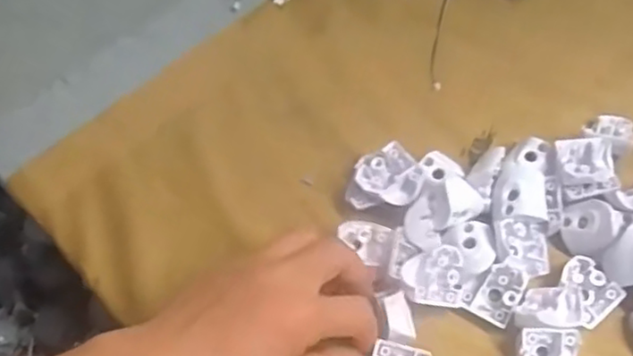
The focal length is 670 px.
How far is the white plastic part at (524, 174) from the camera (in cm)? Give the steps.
Opposite edges: (531, 137), (531, 220)
Actual span ≈ 4.8 cm
Span in pixels = 220 − 137 = 83 px
Depth = focal length × actual span ÷ span in pixels = 670 × 4.8 ÷ 83 = 38.7 cm
